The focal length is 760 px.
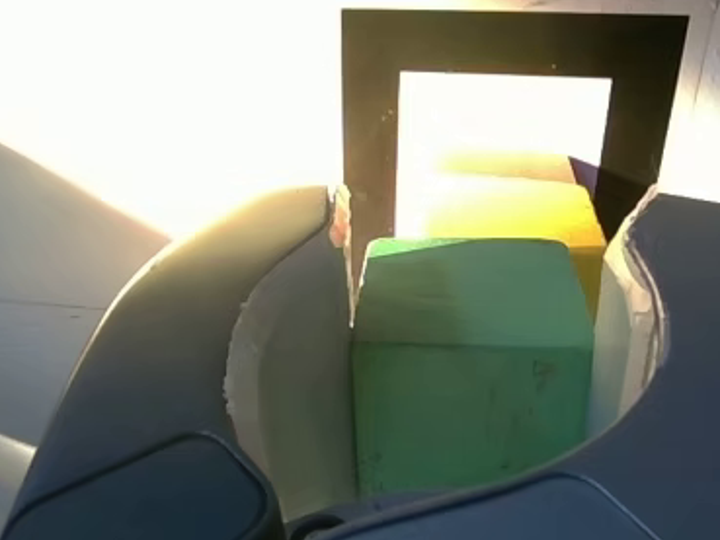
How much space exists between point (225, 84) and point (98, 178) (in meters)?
0.058

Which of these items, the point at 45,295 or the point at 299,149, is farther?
the point at 45,295

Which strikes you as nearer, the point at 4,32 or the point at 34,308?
the point at 4,32

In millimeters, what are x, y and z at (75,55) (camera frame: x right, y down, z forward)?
(-90, -68, 238)

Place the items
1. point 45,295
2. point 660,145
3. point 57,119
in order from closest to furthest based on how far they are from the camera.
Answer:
1. point 660,145
2. point 57,119
3. point 45,295

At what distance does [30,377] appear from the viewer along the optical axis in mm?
305

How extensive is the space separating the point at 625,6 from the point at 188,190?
0.146 m

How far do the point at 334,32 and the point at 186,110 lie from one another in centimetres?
5.5

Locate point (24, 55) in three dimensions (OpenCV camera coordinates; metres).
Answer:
(-0.108, -0.069, 0.240)

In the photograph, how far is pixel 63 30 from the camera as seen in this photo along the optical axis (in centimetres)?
23.5

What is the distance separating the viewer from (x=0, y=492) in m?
0.341

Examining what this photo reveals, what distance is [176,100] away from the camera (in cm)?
24.1

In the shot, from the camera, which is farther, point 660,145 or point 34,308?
point 34,308

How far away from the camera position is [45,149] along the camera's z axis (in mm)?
255

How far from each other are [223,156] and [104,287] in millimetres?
73

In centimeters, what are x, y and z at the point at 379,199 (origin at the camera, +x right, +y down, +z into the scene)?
(0.6, -2.3, 24.8)

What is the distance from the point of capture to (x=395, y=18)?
0.723ft

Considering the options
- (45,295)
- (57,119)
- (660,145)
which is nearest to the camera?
(660,145)

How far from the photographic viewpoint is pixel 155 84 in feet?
0.785

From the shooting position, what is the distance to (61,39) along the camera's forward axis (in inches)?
9.30

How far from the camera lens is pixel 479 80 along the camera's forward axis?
0.226 meters
